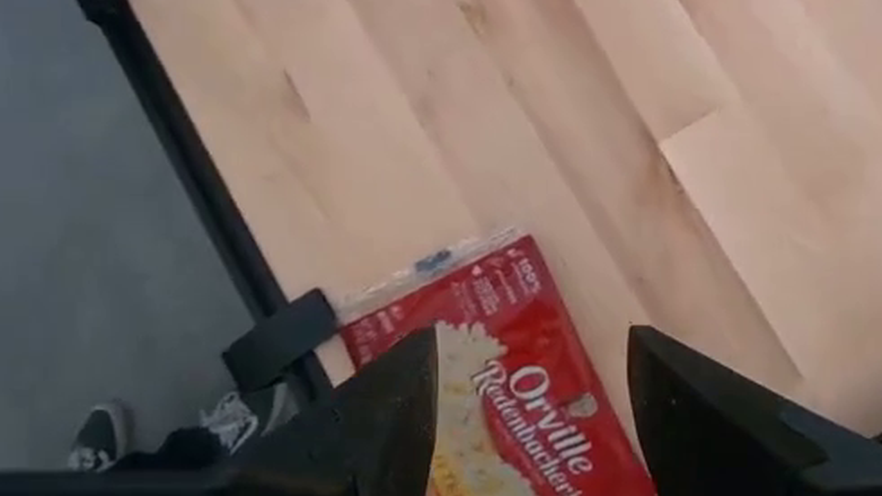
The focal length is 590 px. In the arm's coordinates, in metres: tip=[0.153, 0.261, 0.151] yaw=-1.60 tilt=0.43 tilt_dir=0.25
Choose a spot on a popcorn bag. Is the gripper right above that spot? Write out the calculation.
Popcorn bag: at (543, 495)
Spot straight below the gripper: (552, 306)
Error right in the picture ≈ -0.004 m
Error up in the picture ≈ -0.083 m
Picture right, in the arm's axes = (cos(yaw), sin(yaw)) = (cos(-1.60), sin(-1.60)) = (-0.029, -1.000)
Picture up, in the arm's axes = (-sin(yaw), cos(yaw)) = (1.000, -0.029)
Move = error right * picture right + error up * picture up = -0.004 * (-0.029, -1.000) + (-0.083) * (1.000, -0.029) = (-0.083, 0.006) m
Target = tip + move = (0.153, 0.261) + (-0.083, 0.006) = (0.070, 0.267) m
Distance to move = sqrt((-0.083)^2 + 0.006^2) = 0.083 m
Lined up (within 0.02 m)? 0.083 >= 0.02, so no
